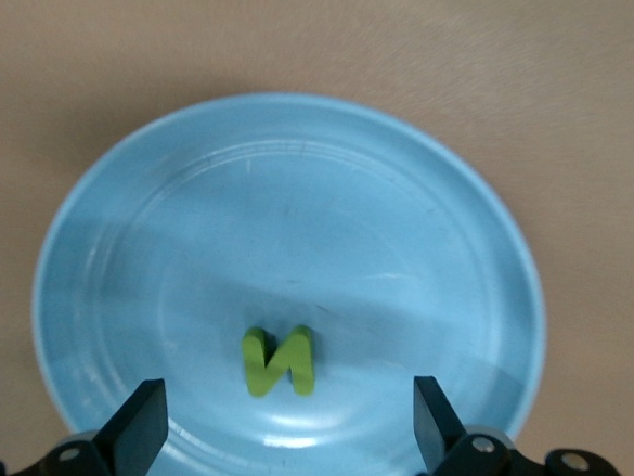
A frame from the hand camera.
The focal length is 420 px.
[request] Tell me the distance from the viewpoint to the spot at column 595, row 137.
1. 7.8 cm 2. 11.0 cm 3. 15.7 cm 4. 5.5 cm
[reply] 3
[request] Camera-to-spot at column 178, row 462 range?
1. 19.4 cm 2. 33.3 cm
[reply] 1
[request] What's the z-distance of the spot at column 115, row 348 from the camera?
1. 8.7 cm 2. 18.2 cm
[reply] 2
[request] how far is it the spot at column 115, row 348 to the spot at column 595, row 137
1. 12.3 cm 2. 21.3 cm
[reply] 2
[request] Figure out whether the spot at column 149, row 98 or the spot at column 307, row 422 is nearer the camera.
1. the spot at column 149, row 98 2. the spot at column 307, row 422
[reply] 1
